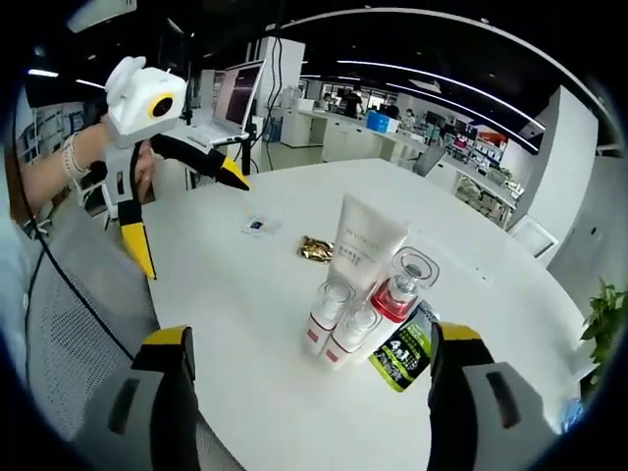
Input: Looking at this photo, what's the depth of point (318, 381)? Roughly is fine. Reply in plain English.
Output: The distance between the lens and point (318, 381) is 20 cm.
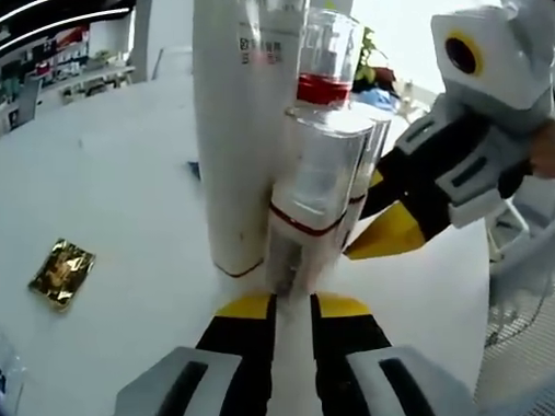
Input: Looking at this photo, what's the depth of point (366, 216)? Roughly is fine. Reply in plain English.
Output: The distance between the lens and point (366, 216) is 16 cm.
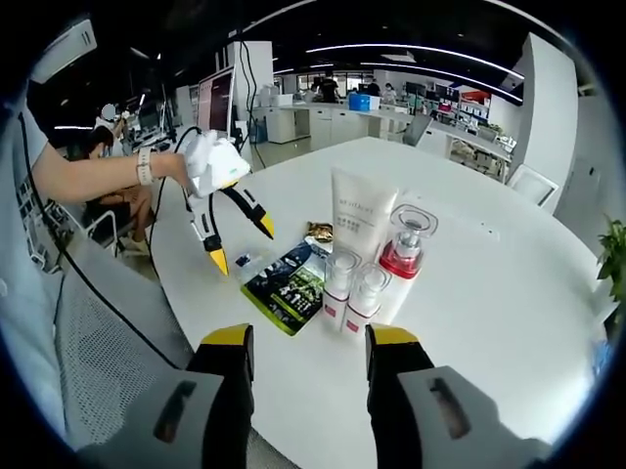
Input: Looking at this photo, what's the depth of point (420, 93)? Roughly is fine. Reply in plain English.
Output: The distance between the lens and point (420, 93) is 373 cm.
